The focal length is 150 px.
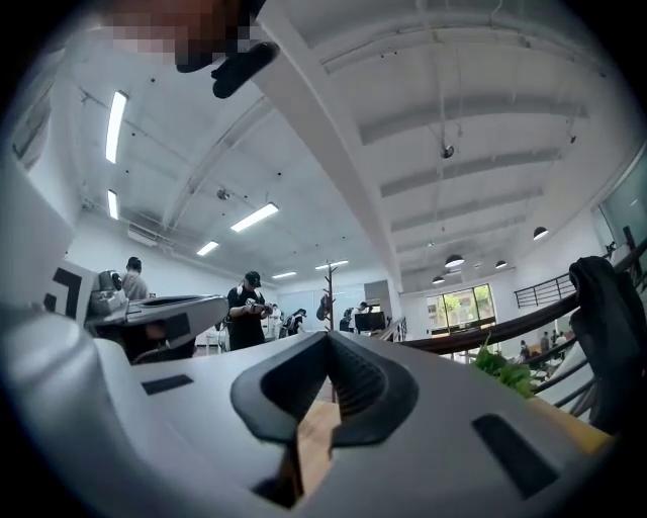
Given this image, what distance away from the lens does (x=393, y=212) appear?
3.927m

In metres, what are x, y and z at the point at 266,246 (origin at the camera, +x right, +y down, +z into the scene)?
(-2.225, -0.415, 5.450)

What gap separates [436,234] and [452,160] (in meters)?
2.805

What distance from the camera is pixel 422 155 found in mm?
2334

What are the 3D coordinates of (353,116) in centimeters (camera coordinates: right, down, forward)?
(39.4, -206.8, 176.9)

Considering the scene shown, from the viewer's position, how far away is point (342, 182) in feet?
3.769

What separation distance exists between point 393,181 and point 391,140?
1003 millimetres

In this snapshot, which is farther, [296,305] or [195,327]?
[296,305]

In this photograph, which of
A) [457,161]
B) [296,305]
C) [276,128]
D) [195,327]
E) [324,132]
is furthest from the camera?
[296,305]

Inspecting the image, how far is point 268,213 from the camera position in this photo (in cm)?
248.6

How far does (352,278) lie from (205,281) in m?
5.769

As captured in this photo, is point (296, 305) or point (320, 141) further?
point (296, 305)

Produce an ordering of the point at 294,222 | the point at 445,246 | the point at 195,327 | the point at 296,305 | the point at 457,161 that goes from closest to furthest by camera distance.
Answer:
the point at 195,327 < the point at 457,161 < the point at 294,222 < the point at 445,246 < the point at 296,305

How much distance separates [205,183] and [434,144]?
4.585 meters

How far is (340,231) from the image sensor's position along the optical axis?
475.5cm

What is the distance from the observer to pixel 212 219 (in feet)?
12.143

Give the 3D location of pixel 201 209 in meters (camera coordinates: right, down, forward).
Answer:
(-3.286, -1.255, 3.293)

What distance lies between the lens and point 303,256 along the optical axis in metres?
6.386

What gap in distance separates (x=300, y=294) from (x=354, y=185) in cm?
619.8

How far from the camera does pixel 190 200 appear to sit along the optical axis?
262.5 cm

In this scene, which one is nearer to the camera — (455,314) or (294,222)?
(294,222)

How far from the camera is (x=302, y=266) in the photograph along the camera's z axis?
284.19 inches

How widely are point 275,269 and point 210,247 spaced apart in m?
3.844
